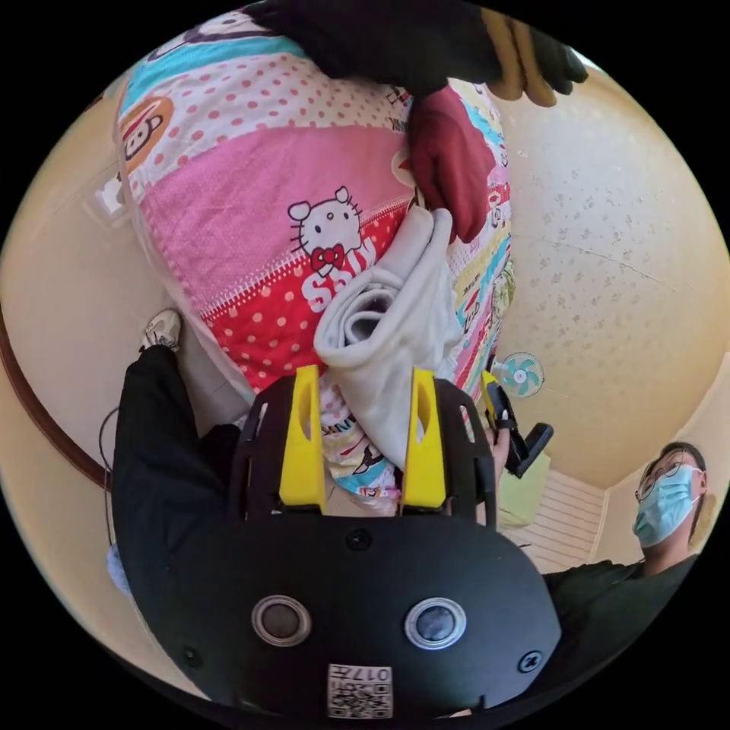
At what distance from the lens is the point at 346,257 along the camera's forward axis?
20.8cm

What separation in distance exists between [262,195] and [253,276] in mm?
69

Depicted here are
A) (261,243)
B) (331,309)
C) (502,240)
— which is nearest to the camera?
(261,243)

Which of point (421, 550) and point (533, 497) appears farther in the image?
point (533, 497)

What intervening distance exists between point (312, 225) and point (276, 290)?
0.069m

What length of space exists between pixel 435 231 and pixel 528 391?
178.4cm

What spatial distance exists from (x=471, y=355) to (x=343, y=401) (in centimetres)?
88.4

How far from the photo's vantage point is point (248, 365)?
20.0 centimetres

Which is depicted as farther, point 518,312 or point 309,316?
point 518,312

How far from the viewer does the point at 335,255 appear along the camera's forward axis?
0.196 meters

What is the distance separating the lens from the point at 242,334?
17.9cm

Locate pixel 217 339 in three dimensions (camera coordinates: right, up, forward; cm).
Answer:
(-14.7, 3.2, 17.8)

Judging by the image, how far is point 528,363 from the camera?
146.2 cm

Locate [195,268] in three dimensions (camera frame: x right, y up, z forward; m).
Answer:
(-0.141, 0.085, 0.128)

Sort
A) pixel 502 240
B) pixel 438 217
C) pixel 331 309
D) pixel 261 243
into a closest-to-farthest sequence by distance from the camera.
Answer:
1. pixel 261 243
2. pixel 331 309
3. pixel 438 217
4. pixel 502 240

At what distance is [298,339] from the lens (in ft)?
0.670

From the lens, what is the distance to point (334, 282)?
20.7cm

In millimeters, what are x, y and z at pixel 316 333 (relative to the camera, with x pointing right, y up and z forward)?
(-48, 37, 194)

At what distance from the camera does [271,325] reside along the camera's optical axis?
0.185m

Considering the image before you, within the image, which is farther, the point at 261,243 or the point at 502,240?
the point at 502,240

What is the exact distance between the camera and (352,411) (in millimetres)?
281

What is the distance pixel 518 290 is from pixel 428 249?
1.554m

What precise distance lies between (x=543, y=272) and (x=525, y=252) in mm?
193
